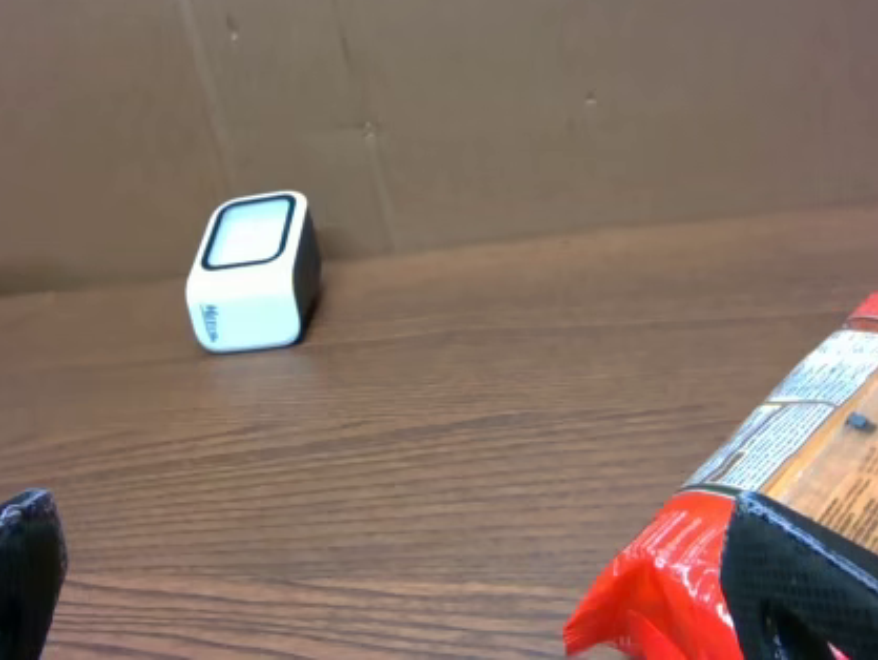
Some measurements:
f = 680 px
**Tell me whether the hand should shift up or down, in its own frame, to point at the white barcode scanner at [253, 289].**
Move down.

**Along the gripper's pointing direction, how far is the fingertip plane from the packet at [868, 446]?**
13.9 cm forward.

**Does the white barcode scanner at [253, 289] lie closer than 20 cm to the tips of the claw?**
no

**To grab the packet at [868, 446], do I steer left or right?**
Right, that's it.

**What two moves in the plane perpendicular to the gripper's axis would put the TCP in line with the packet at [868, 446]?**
The gripper should go 18.3 cm right and 9.5 cm down.

